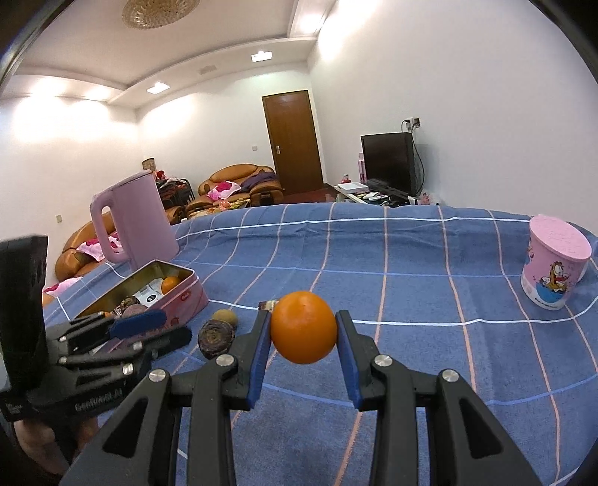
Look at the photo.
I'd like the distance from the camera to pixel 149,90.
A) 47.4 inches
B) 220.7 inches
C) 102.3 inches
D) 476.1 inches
C) 102.3 inches
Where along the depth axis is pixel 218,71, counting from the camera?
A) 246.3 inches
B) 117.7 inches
B) 117.7 inches
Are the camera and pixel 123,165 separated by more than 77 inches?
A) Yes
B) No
A) Yes
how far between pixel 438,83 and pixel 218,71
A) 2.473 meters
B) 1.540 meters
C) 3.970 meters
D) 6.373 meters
C) 3.970 meters
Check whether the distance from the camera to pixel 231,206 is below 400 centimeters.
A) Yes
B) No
A) Yes
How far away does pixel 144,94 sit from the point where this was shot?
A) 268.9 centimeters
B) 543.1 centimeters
A) 268.9 centimeters
